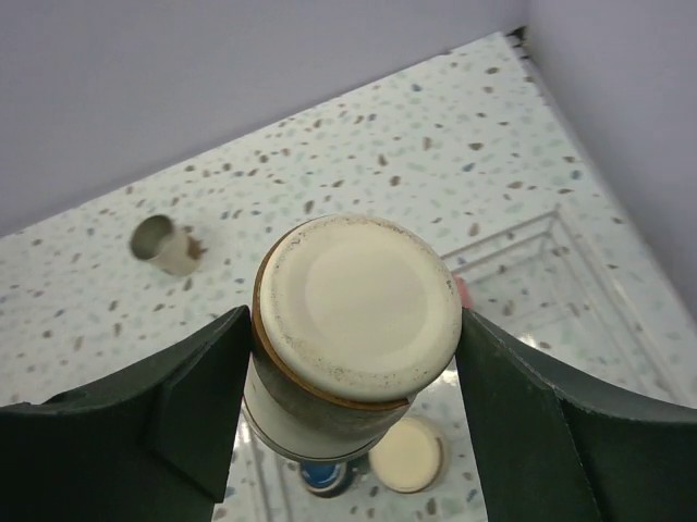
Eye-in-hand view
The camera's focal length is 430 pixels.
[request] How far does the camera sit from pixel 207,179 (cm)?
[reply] roughly 75.5 cm
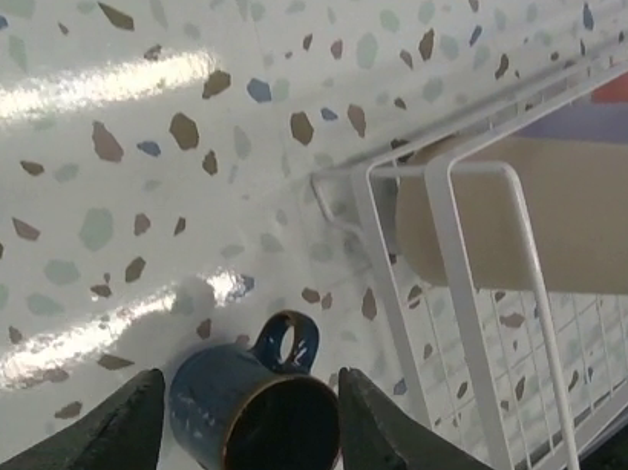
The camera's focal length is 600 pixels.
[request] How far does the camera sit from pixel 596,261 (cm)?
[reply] roughly 24.5 cm
